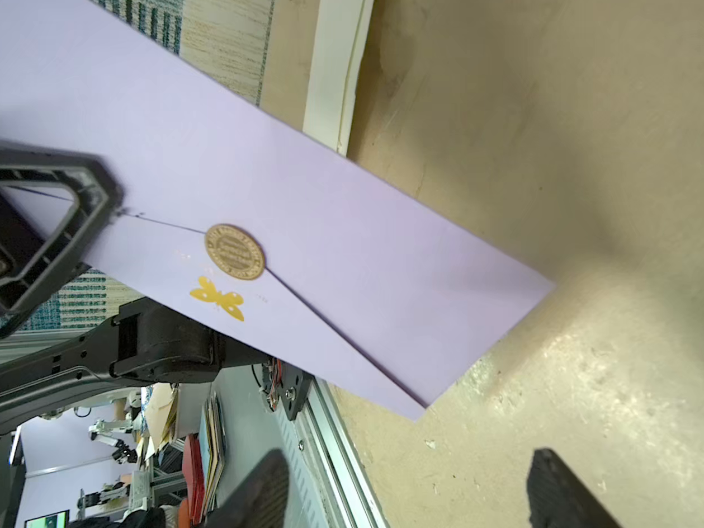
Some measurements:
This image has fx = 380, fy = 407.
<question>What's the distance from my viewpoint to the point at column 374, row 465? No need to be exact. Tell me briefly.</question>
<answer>Approximately 28cm.</answer>
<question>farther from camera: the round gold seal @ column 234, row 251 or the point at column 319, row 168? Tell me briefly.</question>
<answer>The round gold seal @ column 234, row 251.</answer>
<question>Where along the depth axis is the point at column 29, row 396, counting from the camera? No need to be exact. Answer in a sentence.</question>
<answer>The point at column 29, row 396 sits about 38cm away.</answer>
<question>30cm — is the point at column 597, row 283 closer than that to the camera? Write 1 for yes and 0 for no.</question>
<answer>1</answer>
